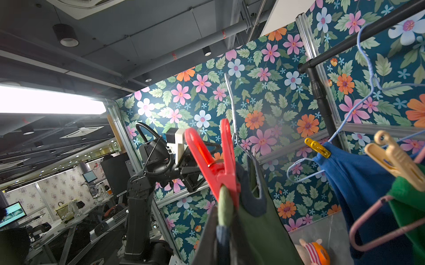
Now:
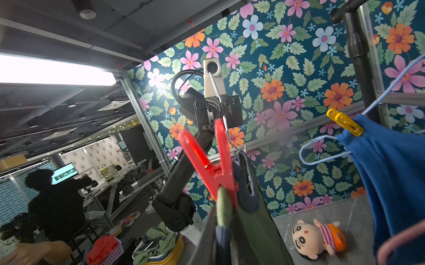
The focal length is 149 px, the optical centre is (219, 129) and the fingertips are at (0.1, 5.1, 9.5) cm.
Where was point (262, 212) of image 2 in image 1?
[270, 217]
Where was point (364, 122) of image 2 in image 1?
[330, 147]
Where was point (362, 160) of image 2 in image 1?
[332, 176]
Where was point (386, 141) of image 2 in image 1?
[346, 161]
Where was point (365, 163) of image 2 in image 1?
[335, 178]
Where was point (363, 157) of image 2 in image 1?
[333, 174]
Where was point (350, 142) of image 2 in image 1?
[323, 162]
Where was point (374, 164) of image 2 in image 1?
[341, 179]
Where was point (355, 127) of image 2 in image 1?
[324, 151]
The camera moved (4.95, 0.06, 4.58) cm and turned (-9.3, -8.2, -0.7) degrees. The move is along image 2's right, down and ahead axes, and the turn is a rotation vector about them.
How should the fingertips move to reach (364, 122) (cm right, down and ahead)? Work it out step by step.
In image 1: (330, 147)
Lens distortion: small
Without the rotation = (330, 147) rotated by (9.3, 8.2, 0.7) degrees = (366, 125)
Disparity in y = 125 − 122 = 3 px, too small to triangulate
Depth ≈ 20.9 cm
Right of the camera ≈ 20.3 cm
Down from the camera ≈ -0.8 cm
From the fingertips = (right, down, depth) − fingertips = (20.3, -0.8, 20.9) − (0.1, 5.1, 9.5) = (20.2, -5.9, 11.4) cm
Between the fingers? no
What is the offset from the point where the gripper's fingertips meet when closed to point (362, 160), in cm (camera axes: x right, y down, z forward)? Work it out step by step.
In image 1: (332, 176)
Lens distortion: small
Without the rotation = (332, 176) rotated by (9.3, 8.2, 0.7) degrees = (364, 156)
Disparity in y = 156 − 160 = -4 px, too small to triangulate
Depth ≈ 22.2 cm
Right of the camera ≈ 21.2 cm
Down from the camera ≈ 4.4 cm
From the fingertips = (right, down, depth) − fingertips = (21.2, 4.4, 22.2) − (0.1, 5.1, 9.5) = (21.1, -0.7, 12.7) cm
Between the fingers? no
